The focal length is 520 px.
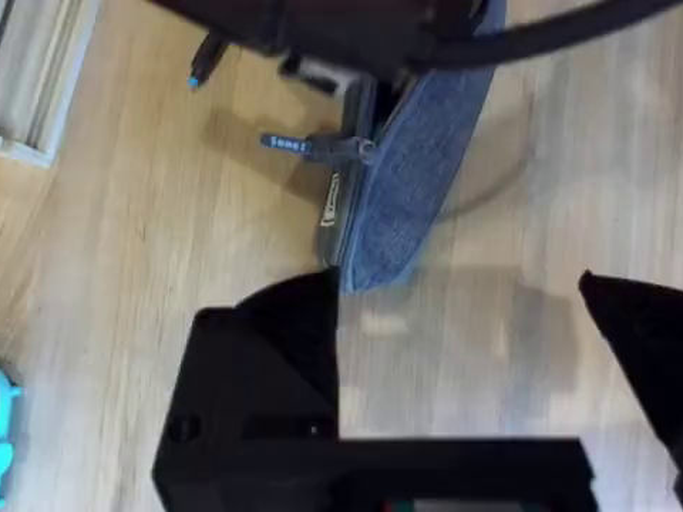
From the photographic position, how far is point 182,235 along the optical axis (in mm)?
406

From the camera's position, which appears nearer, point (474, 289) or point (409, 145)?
point (409, 145)

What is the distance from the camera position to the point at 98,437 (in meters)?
0.396

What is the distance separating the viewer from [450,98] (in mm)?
317

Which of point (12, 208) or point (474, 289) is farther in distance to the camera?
point (12, 208)

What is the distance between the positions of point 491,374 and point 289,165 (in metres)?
0.216

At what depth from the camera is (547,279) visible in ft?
1.217

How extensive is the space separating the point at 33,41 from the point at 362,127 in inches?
11.74

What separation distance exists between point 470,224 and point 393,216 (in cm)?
8.6

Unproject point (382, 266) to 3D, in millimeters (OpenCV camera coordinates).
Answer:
(27, 7, 339)

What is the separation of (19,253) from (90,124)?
4.72 inches

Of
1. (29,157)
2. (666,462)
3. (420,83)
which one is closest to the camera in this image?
(420,83)

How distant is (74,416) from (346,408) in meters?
0.212

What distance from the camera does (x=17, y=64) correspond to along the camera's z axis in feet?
1.335

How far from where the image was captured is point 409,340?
1.237ft

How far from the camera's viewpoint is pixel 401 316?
38.0 cm

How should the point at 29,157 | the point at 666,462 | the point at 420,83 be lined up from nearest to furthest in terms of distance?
1. the point at 420,83
2. the point at 666,462
3. the point at 29,157

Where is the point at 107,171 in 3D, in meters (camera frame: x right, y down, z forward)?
(-0.189, -0.068, 0.420)

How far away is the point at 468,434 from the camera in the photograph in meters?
0.365

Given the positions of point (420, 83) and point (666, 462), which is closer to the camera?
point (420, 83)

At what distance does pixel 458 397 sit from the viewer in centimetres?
36.8

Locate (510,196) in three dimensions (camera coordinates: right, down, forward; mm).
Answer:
(124, -43, 381)

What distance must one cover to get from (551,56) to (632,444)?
0.284 meters
